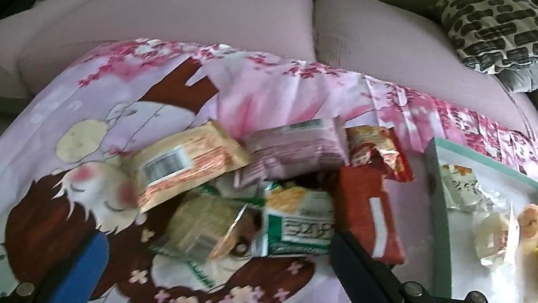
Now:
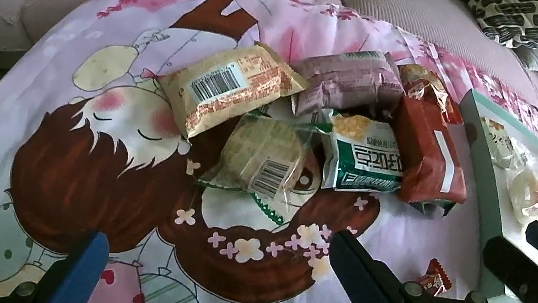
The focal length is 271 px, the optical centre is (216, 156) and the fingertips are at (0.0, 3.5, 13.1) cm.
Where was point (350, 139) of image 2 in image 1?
[282, 212]
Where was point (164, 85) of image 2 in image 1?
[126, 162]
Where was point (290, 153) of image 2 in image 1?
[221, 228]
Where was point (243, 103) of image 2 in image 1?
[190, 181]
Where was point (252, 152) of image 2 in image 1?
[190, 228]
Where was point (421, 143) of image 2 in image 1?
[350, 214]
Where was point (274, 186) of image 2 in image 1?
[204, 257]
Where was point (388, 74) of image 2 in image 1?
[329, 143]
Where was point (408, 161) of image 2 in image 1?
[339, 230]
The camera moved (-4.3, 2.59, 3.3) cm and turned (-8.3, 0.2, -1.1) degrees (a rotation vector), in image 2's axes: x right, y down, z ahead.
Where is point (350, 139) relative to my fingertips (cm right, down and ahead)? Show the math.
Same point in image 1: (282, 212)
Lens distortion: too large to triangulate
Depth by eye ~ 16.9 cm
Right of the camera ~ 9.2 cm
Down from the camera ~ -1.2 cm
From the fingertips = (right, down, depth) - fingertips = (9.2, -1.2, 16.9) - (0.0, 3.5, 13.1) = (9.2, -4.7, 3.8) cm
Between the fingers? no
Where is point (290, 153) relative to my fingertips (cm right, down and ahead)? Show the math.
Same point in image 1: (221, 228)
Lens distortion: small
Corrected for the turn = (221, 228) rotated by (8.3, -0.2, 1.1) degrees = (219, 187)
Parallax in x = 219 - 290 = -71 px
Pixels from centre = 219 - 216 = 3 px
Depth = (focal length * move right - pixels from centre * move ahead) / parallax = (271 * (-4.3) - 3 * 3.3) / (-71) = (-1165.3 - 9.9) / (-71) = -1175.2 / (-71) = 16.6 cm
Right of the camera = (x - centre x) * depth / focal length = (290 - 216) * 16.6 / 271 = 4.5 cm
Down from the camera = (y - centre y) * depth / focal length = (153 - 156) * 16.6 / 271 = -0.2 cm
From the fingertips = (right, down, depth) - fingertips = (4.5, -0.2, 16.6) - (0.0, 3.5, 13.1) = (4.5, -3.7, 3.5) cm
Between the fingers? no
